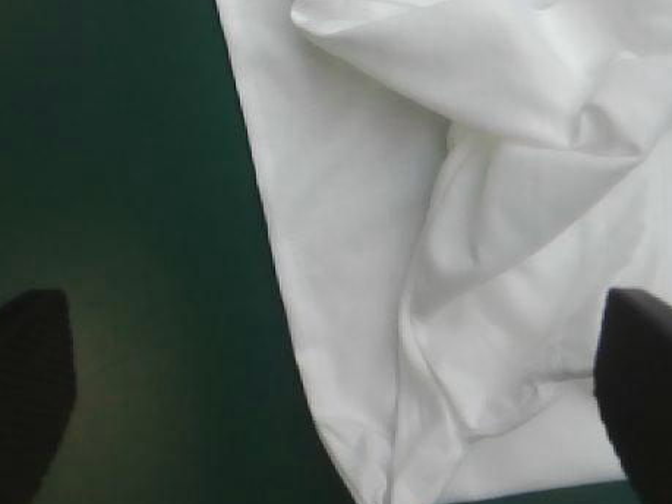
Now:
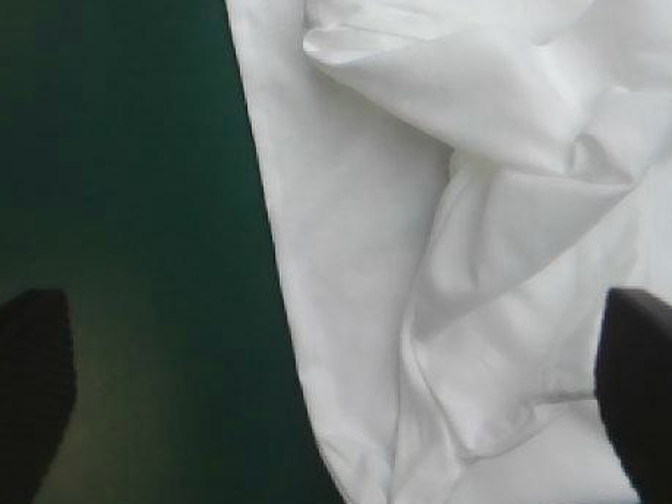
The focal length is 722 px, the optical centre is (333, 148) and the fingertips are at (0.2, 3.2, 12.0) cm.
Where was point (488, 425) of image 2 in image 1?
[490, 404]
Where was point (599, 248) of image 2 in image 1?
[605, 222]
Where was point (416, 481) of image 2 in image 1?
[417, 460]
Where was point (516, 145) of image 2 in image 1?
[516, 117]
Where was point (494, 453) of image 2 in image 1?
[496, 432]
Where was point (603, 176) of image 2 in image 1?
[610, 148]
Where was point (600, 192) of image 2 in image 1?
[607, 165]
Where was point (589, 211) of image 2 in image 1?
[594, 185]
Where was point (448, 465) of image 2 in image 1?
[450, 444]
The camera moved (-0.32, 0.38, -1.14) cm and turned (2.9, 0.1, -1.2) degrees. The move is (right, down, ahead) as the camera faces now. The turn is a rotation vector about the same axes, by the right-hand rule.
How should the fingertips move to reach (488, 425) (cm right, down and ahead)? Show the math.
Same point in image 1: (490, 404)
Lens distortion: small
Without the rotation = (490, 404) rotated by (-2.9, -0.1, 1.2) degrees = (486, 449)
Disparity in y = 449 - 425 = 24 px
Pixels from centre = 449 - 148 = 301 px
Depth = (focal length × move down - pixels from centre × move ahead) / disparity = (722 × 0.38 - 301 × (-1.14)) / 24 = (274.36 - (-343.14)) / 24 = 617.5 / 24 = 25.7 cm
Right of the camera = (x - centre x) × depth / focal length = (488 - 333) × 25.7 / 722 = 5.5 cm
Down from the camera = (y - centre y) × depth / focal length = (425 - 148) × 25.7 / 722 = 9.9 cm
Offset = (right, down, depth) - fingertips = (5.5, 9.9, 25.7) - (0.2, 3.2, 12.0) = (5.3, 6.7, 13.7) cm
Would closing now pinch that exact spot? no
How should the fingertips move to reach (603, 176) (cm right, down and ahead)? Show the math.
Same point in image 1: (610, 148)
Lens distortion: small
Without the rotation = (610, 148) rotated by (-2.9, -0.1, 1.2) degrees = (609, 190)
Disparity in y = 190 - 176 = 14 px
Pixels from centre = 190 - 148 = 42 px
Depth = (focal length × move down - pixels from centre × move ahead) / disparity = (722 × 0.38 - 42 × (-1.14)) / 14 = (274.36 - (-47.88)) / 14 = 322.24 / 14 = 23.0 cm
Right of the camera = (x - centre x) × depth / focal length = (603 - 333) × 23.0 / 722 = 8.6 cm
Down from the camera = (y - centre y) × depth / focal length = (176 - 148) × 23.0 / 722 = 0.9 cm
Offset = (right, down, depth) - fingertips = (8.6, 0.9, 23.0) - (0.2, 3.2, 12.0) = (8.4, -2.3, 11.0) cm
Would closing now pinch that exact spot? no
